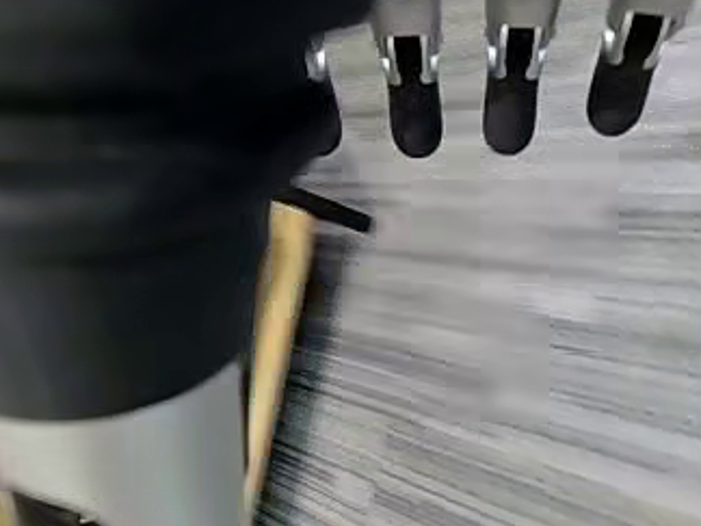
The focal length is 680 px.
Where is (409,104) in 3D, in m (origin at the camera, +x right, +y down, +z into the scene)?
(0.016, -0.042, 0.179)

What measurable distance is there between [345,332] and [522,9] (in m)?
0.84

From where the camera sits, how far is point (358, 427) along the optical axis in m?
0.91

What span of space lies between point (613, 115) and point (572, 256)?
58.4 cm

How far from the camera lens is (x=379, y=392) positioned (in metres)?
0.89

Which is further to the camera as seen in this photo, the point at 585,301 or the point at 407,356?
the point at 407,356

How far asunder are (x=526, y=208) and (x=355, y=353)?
0.32m

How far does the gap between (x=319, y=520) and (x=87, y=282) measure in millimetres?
934

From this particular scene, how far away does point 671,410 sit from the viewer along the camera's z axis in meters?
0.62

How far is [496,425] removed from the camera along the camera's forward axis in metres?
0.75

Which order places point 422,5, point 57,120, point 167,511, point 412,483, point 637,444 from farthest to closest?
point 412,483 → point 637,444 → point 422,5 → point 167,511 → point 57,120

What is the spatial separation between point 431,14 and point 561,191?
0.66 meters

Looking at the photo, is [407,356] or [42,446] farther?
[407,356]

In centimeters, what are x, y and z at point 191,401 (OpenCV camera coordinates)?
(-1.5, 1.3, 6.5)

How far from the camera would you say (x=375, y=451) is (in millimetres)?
876

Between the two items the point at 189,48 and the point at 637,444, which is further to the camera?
the point at 637,444

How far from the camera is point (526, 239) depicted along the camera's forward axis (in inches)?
30.65

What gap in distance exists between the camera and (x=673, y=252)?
2.143ft

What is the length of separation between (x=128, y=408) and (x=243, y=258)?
0.055 feet

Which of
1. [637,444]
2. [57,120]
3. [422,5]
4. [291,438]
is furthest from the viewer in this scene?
[291,438]

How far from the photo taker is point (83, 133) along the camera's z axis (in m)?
0.05

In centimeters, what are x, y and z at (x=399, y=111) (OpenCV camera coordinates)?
(1.3, -4.1, 18.4)

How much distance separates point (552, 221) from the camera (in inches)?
29.87
